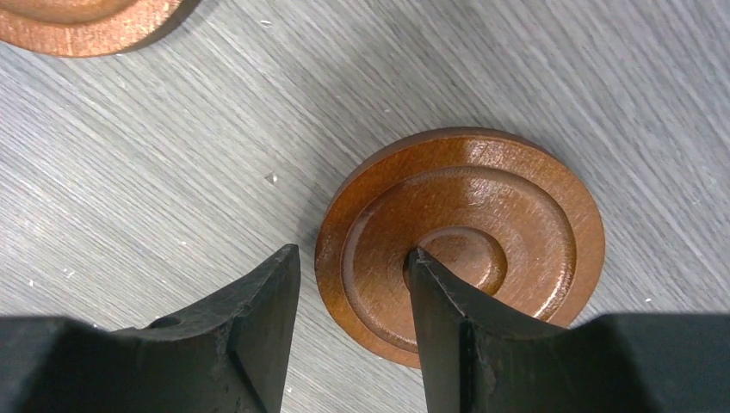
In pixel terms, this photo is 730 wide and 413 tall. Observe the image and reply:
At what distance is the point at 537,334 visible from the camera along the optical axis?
66 mm

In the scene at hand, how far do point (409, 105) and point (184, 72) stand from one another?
78mm

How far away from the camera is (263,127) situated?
0.134m

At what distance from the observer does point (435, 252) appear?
145 mm

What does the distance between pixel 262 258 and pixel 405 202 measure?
68 millimetres

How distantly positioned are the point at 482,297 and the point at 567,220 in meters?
0.060

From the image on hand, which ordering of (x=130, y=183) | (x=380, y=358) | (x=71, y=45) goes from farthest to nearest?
(x=380, y=358), (x=130, y=183), (x=71, y=45)

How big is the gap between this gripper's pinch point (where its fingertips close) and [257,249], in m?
0.042

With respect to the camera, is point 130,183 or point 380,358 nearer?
point 130,183

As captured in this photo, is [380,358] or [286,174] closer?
[286,174]

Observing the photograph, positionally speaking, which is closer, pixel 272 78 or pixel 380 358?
pixel 272 78

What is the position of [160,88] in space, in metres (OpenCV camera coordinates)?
(-0.070, -0.043, 0.130)

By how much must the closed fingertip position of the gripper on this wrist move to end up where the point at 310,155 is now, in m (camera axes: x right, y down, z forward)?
(-0.015, -0.039, -0.012)

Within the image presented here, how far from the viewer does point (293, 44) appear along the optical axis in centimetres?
12.1

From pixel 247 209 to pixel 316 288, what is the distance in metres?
0.046

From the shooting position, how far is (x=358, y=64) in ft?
0.400

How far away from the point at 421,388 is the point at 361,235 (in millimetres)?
101

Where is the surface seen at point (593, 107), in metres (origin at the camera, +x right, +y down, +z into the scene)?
(0.078, -0.034, 0.123)

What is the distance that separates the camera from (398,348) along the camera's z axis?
0.532 feet

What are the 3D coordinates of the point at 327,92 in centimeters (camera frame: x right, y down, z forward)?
(-1.1, -4.0, 12.7)

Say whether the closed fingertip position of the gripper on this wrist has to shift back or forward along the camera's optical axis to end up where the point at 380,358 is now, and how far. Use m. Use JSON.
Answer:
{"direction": "forward", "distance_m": 0.033}

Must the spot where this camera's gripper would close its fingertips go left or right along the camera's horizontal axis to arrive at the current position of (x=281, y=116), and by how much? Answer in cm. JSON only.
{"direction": "left", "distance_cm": 2.5}

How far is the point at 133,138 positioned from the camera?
0.139 meters

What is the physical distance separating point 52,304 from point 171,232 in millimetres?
84

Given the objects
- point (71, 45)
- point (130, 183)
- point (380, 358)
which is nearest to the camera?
point (71, 45)

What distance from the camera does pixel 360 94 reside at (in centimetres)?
12.6

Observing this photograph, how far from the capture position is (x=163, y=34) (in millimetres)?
120
